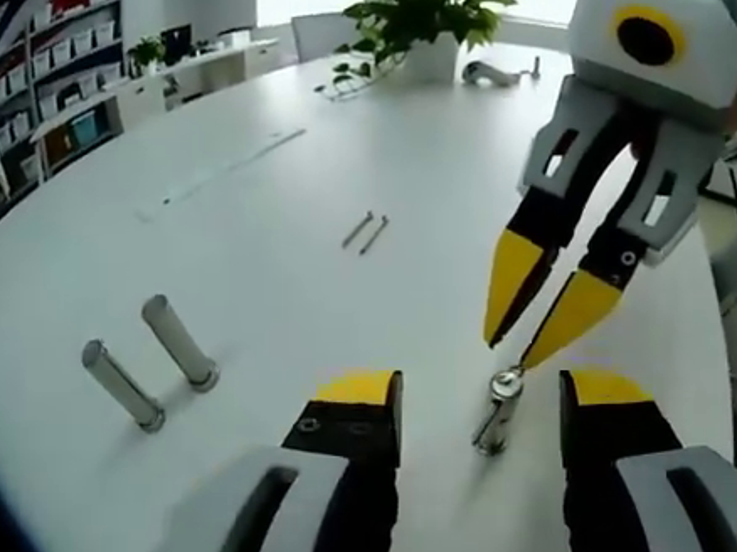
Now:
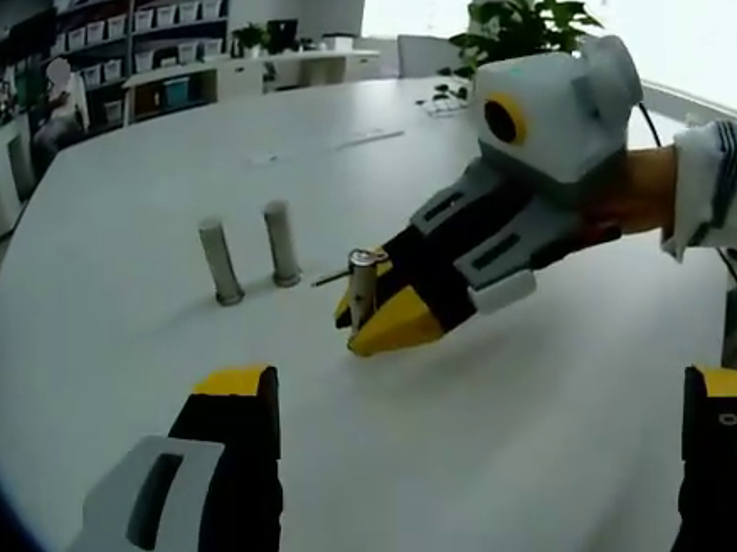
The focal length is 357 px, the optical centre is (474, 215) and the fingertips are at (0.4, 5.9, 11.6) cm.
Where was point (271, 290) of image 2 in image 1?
[191, 398]
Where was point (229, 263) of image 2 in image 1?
[129, 382]
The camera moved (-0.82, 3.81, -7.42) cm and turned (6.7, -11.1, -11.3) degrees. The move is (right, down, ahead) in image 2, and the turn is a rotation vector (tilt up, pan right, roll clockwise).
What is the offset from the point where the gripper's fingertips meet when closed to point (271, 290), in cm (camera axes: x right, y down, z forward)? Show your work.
In image 1: (191, 398)
Lens distortion: too large to triangulate
Depth ~ 24.1 cm
Right of the camera ~ -15.8 cm
Down from the camera ~ 5.8 cm
From the fingertips = (right, down, depth) - fingertips = (-15.8, 5.8, 24.1) - (0.4, 5.9, 11.6) = (-16.2, -0.1, 12.5) cm
Between the fingers? no
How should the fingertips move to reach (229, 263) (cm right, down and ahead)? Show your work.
In image 1: (129, 382)
Lens distortion: too large to triangulate
Depth ~ 21.1 cm
Right of the camera ~ -17.6 cm
Down from the camera ~ 3.4 cm
From the fingertips = (right, down, depth) - fingertips = (-17.6, 3.4, 21.1) - (0.4, 5.9, 11.6) = (-18.0, -2.5, 9.5) cm
Between the fingers? no
